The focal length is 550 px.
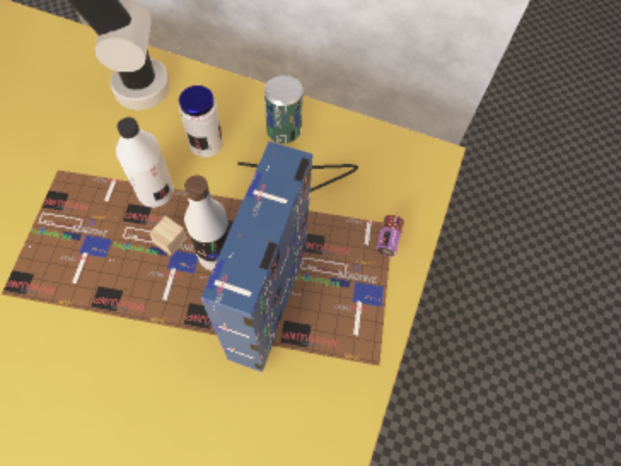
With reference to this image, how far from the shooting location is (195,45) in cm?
135.8

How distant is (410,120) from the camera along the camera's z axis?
131.2cm

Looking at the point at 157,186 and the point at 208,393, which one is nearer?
the point at 208,393

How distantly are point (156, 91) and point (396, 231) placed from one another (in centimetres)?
51.8

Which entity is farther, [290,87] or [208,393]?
[290,87]

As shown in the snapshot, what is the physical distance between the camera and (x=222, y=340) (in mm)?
721

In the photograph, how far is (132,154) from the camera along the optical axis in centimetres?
80.0

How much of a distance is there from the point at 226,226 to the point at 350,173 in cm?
28.4

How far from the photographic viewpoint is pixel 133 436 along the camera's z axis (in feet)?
2.592

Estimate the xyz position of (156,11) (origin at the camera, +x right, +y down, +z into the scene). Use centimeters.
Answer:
(-38.4, -55.2, 129.6)

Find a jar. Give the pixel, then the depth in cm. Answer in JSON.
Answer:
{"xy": [200, 120], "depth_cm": 87.9}

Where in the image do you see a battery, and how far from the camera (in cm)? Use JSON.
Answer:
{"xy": [389, 236], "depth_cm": 89.5}

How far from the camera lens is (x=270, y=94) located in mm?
900

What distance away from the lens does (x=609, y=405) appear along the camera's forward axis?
143.0 cm

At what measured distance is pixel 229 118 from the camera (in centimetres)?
102.5

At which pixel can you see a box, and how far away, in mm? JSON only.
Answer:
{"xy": [258, 256], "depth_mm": 588}

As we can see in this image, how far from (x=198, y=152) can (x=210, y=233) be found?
0.838 ft

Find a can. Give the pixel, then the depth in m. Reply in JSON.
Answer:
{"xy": [284, 108], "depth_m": 0.904}

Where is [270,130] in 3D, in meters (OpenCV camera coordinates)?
(-0.073, -0.187, 0.979)

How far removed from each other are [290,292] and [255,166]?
9.55 inches
